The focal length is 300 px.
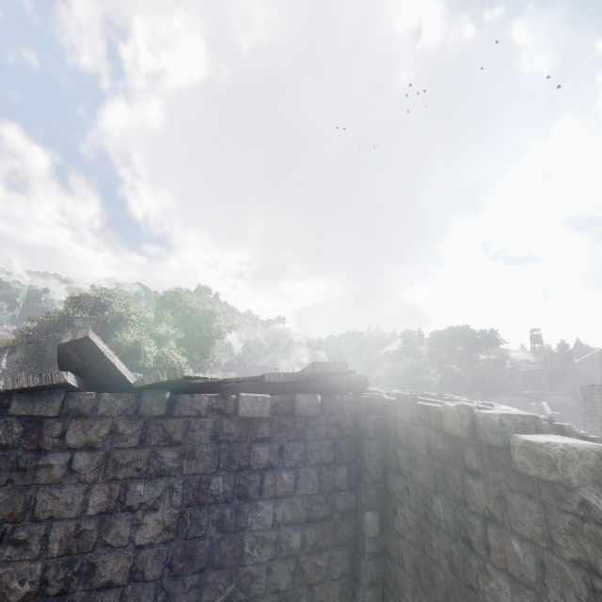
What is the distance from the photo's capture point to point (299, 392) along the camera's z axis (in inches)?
232

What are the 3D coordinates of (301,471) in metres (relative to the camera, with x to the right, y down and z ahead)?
(0.01, 2.90, 5.11)

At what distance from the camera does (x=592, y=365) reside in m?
60.0

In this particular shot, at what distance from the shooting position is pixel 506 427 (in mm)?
3406

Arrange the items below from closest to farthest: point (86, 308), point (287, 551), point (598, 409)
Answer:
point (287, 551), point (86, 308), point (598, 409)

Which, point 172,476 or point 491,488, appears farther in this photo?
point 172,476

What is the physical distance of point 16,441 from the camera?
3922 millimetres

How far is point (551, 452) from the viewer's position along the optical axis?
288 centimetres

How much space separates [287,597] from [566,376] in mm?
83955

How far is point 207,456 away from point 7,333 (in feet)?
352

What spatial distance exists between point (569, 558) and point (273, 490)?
145 inches

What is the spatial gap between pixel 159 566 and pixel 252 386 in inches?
109

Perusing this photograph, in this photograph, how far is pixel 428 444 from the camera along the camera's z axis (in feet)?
14.7

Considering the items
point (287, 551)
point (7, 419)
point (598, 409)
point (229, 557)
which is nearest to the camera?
point (7, 419)

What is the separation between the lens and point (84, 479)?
4086mm

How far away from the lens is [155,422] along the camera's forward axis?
14.9 feet

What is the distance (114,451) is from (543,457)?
5.22 meters

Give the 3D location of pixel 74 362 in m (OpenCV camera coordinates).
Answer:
(-3.32, 0.91, 4.42)

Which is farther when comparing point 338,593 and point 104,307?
point 104,307

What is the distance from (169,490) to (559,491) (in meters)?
4.72

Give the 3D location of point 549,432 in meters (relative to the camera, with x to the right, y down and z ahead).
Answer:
(6.06, 3.20, 7.33)

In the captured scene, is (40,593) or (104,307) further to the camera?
(104,307)

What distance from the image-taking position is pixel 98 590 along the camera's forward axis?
3.88 meters
